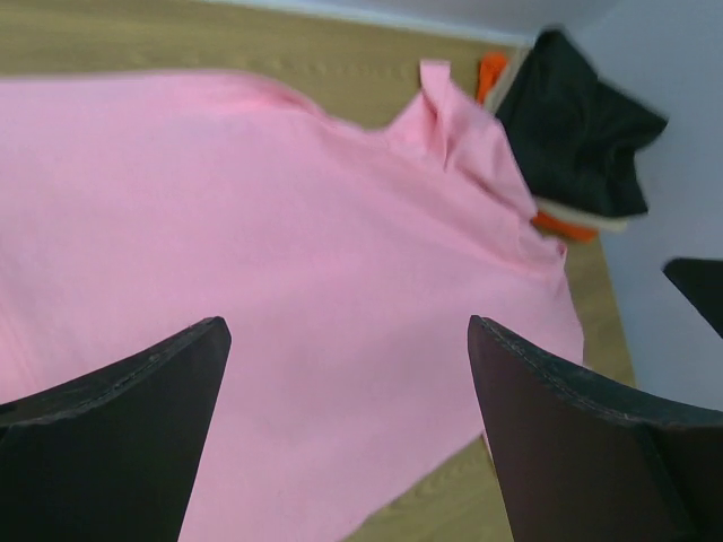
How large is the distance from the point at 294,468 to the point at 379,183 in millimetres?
288

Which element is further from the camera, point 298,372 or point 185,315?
point 298,372

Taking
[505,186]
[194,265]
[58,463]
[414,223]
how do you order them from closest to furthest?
1. [58,463]
2. [194,265]
3. [414,223]
4. [505,186]

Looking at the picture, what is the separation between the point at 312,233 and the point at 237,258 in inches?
2.98

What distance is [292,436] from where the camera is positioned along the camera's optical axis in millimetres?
384

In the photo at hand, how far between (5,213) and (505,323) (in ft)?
1.598

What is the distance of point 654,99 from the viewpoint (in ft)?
1.984

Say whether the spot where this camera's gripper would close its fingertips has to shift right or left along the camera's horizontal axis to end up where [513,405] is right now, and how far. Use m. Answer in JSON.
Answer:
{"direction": "right", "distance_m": 0.042}

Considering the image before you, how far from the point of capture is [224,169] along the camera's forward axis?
1.272ft

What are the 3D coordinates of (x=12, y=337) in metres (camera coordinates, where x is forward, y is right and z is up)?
(0.299, -0.241, -0.041)

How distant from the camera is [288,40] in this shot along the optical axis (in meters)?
0.440

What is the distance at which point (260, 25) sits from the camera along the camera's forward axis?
0.427 meters

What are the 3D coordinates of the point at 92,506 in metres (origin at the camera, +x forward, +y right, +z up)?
(0.077, -0.048, -0.041)

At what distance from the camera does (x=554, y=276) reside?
0.587 m

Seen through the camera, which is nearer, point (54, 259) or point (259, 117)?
point (54, 259)

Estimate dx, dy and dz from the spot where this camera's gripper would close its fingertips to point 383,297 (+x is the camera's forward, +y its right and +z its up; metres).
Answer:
(0.301, 0.025, -0.004)

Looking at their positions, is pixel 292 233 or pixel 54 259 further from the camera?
pixel 292 233

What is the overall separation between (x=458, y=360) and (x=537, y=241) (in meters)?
0.209

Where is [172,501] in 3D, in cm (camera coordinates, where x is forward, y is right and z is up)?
(10.9, -4.8, -5.6)

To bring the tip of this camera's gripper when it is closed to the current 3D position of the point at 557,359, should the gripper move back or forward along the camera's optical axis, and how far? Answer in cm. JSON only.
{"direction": "back", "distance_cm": 4.6}

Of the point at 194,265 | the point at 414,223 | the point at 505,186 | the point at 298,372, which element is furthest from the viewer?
the point at 505,186

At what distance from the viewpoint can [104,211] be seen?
337mm

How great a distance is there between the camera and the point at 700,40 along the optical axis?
1.807 feet

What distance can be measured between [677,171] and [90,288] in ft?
2.301

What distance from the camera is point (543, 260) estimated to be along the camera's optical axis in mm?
581

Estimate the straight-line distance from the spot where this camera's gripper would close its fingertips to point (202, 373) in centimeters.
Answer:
4.8

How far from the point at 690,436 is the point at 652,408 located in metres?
0.025
